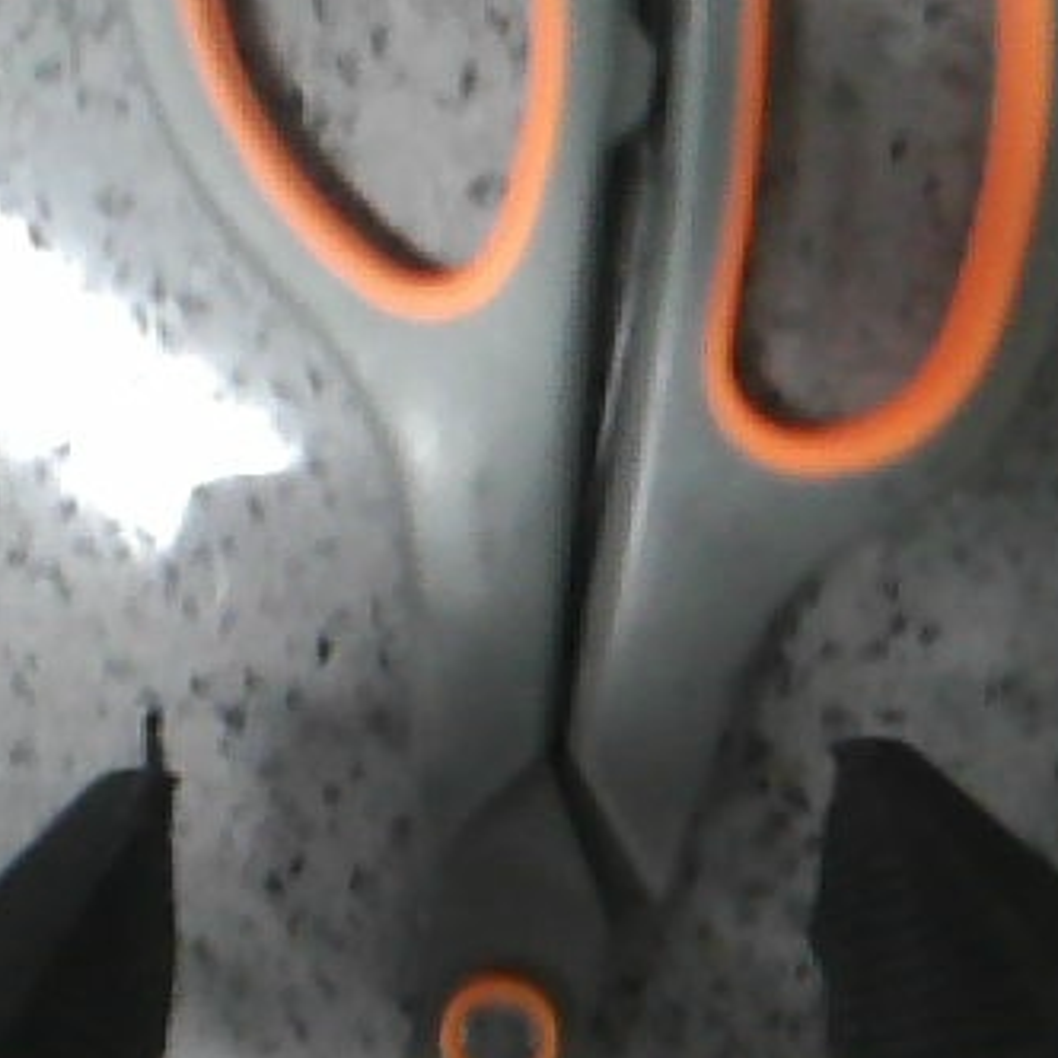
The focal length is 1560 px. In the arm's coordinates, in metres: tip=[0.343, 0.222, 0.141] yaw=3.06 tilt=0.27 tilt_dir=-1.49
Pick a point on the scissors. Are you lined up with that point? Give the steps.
Scissors: at (616, 514)
Spot straight below the gripper: (521, 801)
Error right in the image ~ 0.008 m
Error up in the image ~ 0.025 m
Image right, in the arm's axes = (cos(yaw), sin(yaw)) = (cos(3.06), sin(3.06)) = (-0.997, 0.082)
Image up, in the arm's axes = (-sin(yaw), cos(yaw)) = (-0.082, -0.997)
Move = error right * image right + error up * image up = 0.008 * (-0.997, 0.082) + 0.025 * (-0.082, -0.997) = (-0.010, -0.024) m
New position = tip + move = (0.343, 0.222) + (-0.010, -0.024) = (0.333, 0.198) m
Length of the move = sqrt((-0.010)**2 + (-0.024)**2) = 0.026 m
Lined up (within 0.02 m)? 0.026 >= 0.02, so no
